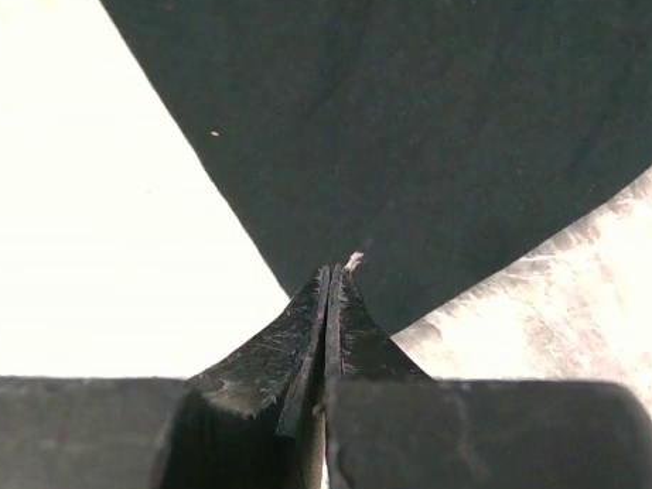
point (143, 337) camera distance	11.8 inches
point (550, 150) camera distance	8.8 inches
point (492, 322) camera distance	9.7 inches
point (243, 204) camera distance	10.5 inches
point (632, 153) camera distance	8.4 inches
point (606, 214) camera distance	8.9 inches
